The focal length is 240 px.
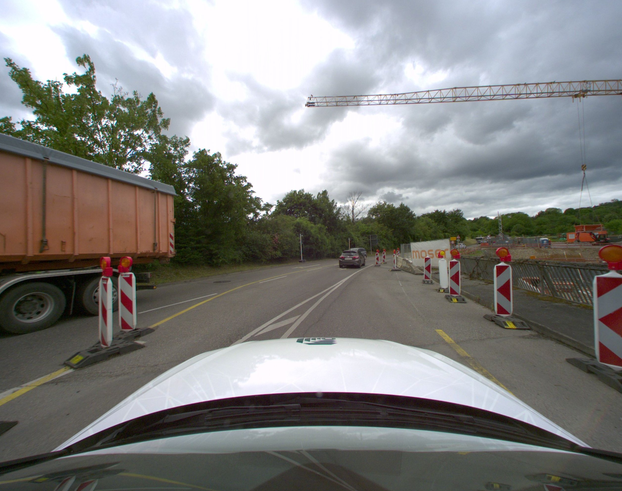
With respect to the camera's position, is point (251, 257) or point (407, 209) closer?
point (251, 257)

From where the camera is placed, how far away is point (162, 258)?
338 inches

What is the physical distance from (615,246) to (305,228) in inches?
2763

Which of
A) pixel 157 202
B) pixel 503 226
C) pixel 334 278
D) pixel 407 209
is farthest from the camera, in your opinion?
pixel 503 226

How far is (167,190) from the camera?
8.13 m

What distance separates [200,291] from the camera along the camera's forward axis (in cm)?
937

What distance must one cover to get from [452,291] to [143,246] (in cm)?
945

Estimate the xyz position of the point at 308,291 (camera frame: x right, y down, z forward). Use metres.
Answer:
(-0.10, 1.69, 8.93)

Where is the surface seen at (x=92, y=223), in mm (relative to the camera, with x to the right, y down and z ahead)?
(-5391, -531, 5958)

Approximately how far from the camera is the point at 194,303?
23.3 feet

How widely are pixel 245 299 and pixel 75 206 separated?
4730 mm

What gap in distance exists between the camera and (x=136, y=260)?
25.4ft

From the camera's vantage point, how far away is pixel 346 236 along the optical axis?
38.1 meters

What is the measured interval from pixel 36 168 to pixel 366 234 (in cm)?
4374

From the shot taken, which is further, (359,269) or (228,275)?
(359,269)

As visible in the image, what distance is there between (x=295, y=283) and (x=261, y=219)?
19.3 m

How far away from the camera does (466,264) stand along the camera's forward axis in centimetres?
1288

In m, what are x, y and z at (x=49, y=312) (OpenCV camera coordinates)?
(-5.45, 1.37, 5.03)

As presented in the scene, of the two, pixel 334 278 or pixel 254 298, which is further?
pixel 334 278

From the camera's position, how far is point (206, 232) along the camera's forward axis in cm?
1740

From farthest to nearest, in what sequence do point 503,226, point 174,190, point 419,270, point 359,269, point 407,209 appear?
point 503,226
point 407,209
point 359,269
point 419,270
point 174,190

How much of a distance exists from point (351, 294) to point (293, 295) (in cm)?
199

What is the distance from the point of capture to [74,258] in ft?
20.1
